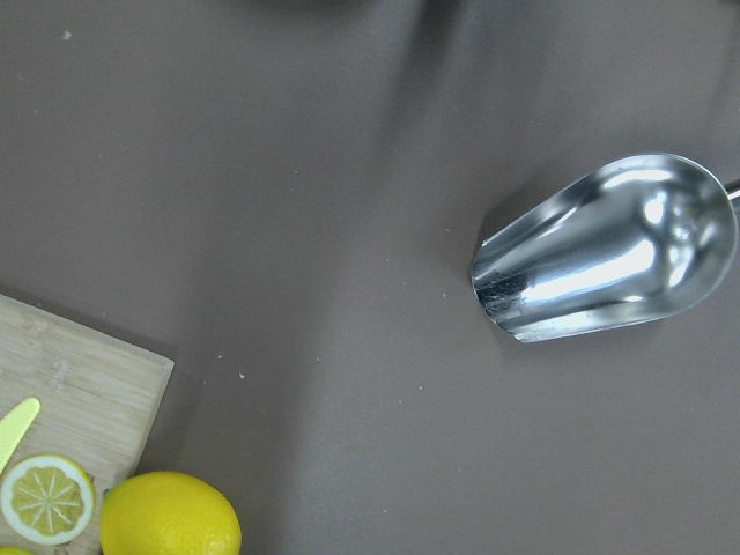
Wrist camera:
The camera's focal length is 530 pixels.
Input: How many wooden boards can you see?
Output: There is one wooden board.
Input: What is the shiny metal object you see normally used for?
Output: Scooping up loose dry goods or ice
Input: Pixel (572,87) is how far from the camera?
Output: The scene depth at pixel (572,87) is 13 inches.
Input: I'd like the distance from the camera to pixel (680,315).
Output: The distance from the camera to pixel (680,315) is 14 inches.
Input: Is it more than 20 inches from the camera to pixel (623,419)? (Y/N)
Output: N
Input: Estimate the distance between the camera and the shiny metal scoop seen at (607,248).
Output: The estimated depth of the shiny metal scoop seen at (607,248) from the camera is 13 inches.
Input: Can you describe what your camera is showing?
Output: A metal scoop lies on a dull brown-grey surface, with a whole lemon, a lemon slice and part of a wooden board at the lower left.
